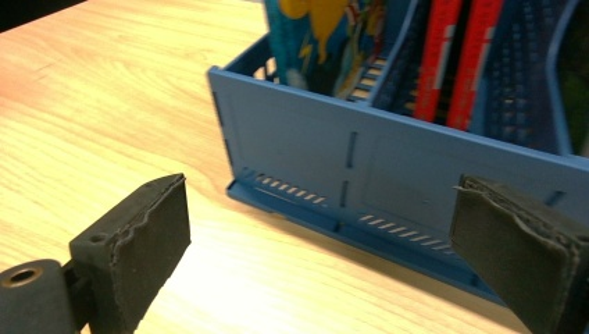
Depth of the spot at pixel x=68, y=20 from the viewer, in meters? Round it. 0.45m
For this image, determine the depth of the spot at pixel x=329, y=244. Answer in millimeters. 195mm
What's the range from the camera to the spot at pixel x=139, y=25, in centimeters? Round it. 43cm
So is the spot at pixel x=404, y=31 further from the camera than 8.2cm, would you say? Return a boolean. true
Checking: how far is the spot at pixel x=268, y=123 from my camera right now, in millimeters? 165mm
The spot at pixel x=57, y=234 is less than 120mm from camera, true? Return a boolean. false
